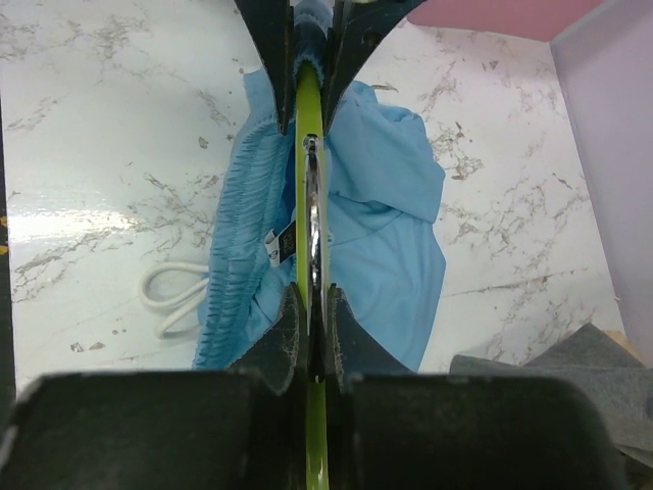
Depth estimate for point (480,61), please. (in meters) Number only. 0.540
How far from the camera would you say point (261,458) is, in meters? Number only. 0.047
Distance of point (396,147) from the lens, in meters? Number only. 0.375
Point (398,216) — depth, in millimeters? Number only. 372
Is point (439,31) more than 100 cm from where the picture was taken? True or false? False.
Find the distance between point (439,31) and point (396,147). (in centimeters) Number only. 24.7
